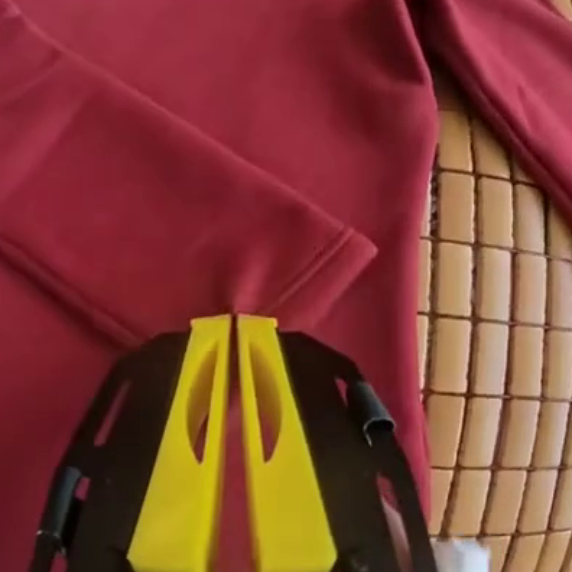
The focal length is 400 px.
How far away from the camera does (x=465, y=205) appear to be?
0.737 ft

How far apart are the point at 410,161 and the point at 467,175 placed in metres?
0.045

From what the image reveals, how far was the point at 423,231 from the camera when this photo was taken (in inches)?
8.76

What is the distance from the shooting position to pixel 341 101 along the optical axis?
0.699 feet

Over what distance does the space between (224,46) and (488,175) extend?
6.72 inches

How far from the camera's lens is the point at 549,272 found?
0.221 meters

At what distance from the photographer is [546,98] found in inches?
9.25

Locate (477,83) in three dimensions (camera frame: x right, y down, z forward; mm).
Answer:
(123, -128, 228)

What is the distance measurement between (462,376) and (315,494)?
0.568ft

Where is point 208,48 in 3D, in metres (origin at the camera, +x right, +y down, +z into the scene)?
(-0.041, -0.137, 0.210)

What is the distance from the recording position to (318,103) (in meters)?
0.212

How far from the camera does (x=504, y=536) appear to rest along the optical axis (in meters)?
0.201

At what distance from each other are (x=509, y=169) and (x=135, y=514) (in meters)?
0.259

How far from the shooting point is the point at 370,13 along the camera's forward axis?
0.727ft

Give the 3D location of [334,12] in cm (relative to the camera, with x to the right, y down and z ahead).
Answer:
(3.4, -16.8, 22.1)

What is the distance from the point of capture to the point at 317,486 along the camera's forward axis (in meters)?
0.070

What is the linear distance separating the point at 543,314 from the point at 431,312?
0.075 metres

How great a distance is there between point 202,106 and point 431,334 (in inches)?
6.79
